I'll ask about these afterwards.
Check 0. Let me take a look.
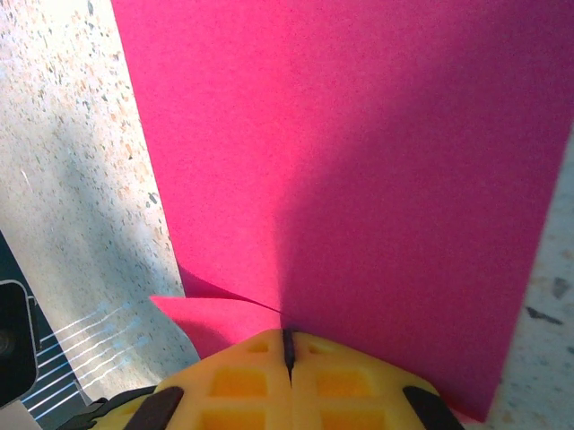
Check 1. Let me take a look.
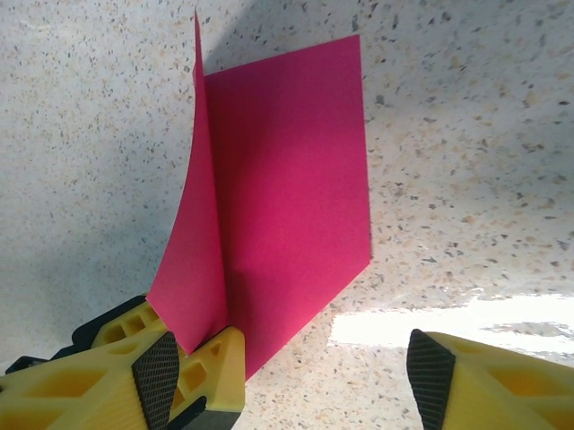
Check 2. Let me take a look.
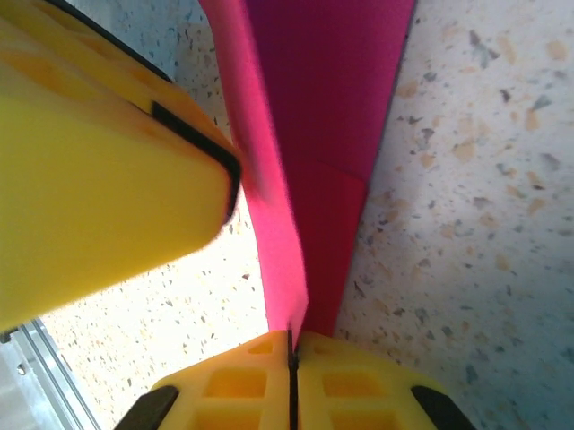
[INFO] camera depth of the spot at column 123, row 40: 12 centimetres
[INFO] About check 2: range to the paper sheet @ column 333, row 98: 8 centimetres
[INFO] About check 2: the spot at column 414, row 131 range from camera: 7 centimetres
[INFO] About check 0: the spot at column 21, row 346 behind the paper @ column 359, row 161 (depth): 7 centimetres
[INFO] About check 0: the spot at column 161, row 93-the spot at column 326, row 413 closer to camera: the spot at column 326, row 413
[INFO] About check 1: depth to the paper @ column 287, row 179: 17 centimetres
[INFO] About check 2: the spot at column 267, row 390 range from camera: 6 centimetres
